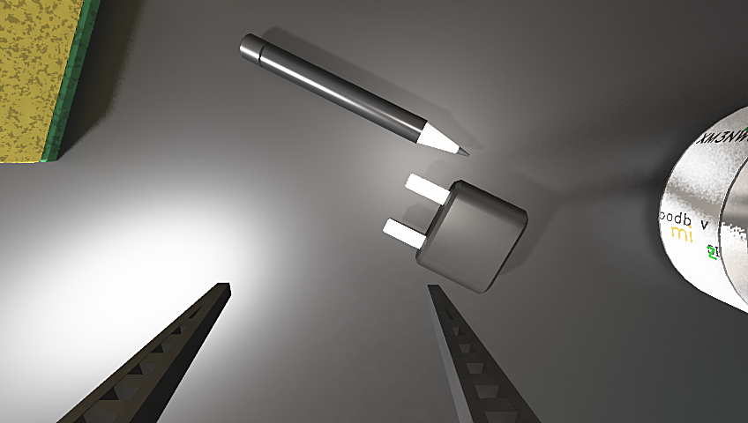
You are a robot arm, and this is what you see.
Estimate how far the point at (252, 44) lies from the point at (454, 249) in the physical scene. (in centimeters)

12.1 cm

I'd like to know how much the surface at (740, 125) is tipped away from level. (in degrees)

90°

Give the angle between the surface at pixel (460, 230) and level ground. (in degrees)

0°

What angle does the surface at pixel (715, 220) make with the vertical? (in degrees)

1°

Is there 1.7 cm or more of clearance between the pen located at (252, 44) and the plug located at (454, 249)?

No

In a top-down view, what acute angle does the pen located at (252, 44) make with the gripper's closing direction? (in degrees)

25°

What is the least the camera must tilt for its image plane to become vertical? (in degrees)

78°

